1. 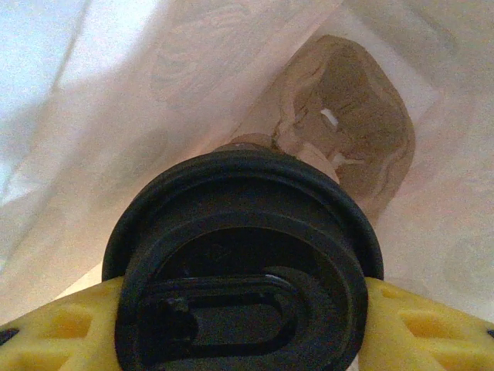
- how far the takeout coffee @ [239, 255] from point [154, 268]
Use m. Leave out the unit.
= 0.020
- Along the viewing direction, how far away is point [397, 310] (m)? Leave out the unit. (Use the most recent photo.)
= 0.070
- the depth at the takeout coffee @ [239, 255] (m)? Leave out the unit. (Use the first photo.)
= 0.073
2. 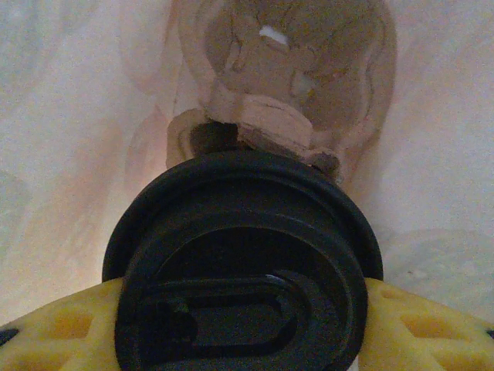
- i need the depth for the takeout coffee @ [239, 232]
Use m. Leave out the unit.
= 0.076
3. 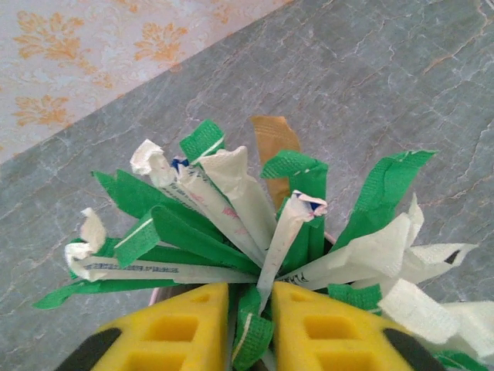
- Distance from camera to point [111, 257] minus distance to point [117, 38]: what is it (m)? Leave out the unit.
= -0.188
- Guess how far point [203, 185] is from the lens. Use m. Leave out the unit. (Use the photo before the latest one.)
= 0.084
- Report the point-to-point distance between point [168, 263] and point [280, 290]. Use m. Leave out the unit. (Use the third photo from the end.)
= 0.027
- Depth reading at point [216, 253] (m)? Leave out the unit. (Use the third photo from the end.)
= 0.073
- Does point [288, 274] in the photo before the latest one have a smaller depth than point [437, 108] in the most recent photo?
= Yes.
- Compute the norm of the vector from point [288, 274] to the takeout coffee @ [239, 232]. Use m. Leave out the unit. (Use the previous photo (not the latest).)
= 0.017
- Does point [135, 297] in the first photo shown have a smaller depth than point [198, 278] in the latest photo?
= Yes.
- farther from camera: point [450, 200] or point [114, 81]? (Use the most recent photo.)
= point [114, 81]
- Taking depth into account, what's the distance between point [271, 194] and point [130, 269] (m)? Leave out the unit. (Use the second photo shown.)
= 0.040
